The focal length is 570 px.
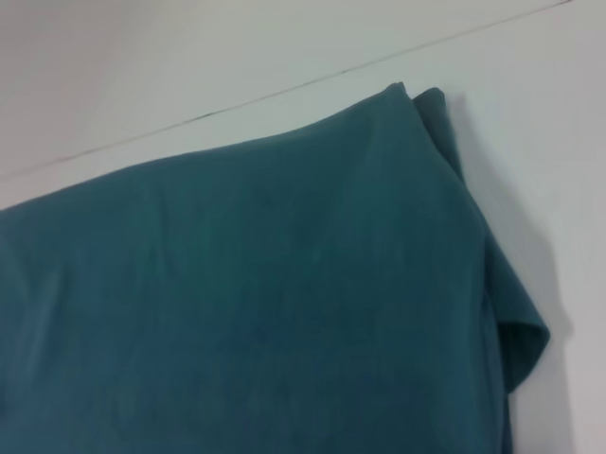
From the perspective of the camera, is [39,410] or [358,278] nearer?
[358,278]

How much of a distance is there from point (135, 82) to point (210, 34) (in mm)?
79

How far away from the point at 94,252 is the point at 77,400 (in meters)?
0.102

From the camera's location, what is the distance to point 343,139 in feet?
1.101

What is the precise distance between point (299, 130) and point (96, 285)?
0.524 feet

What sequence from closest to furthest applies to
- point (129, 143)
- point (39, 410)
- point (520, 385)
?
point (520, 385) → point (39, 410) → point (129, 143)

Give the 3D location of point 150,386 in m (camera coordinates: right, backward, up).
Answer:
(-0.082, -0.297, -0.081)

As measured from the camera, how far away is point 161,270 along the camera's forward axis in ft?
1.117

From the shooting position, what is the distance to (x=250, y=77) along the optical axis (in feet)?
1.422

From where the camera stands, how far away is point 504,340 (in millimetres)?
234

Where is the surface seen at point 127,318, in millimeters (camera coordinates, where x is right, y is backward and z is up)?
(-105, -333, -52)

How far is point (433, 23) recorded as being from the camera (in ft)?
1.224

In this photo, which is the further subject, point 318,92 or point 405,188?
point 318,92

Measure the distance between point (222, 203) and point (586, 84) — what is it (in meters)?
0.207

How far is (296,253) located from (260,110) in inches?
5.57

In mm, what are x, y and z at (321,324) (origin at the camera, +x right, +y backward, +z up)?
(6, -272, -46)

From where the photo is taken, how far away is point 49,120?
0.542m

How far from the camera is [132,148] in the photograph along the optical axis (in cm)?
44.8

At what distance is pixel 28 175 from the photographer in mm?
496

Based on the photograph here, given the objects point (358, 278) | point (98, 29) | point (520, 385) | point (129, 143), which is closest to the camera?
point (520, 385)

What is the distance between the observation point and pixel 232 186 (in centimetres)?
35.1

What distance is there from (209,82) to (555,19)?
0.827 ft

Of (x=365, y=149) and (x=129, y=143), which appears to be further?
(x=129, y=143)
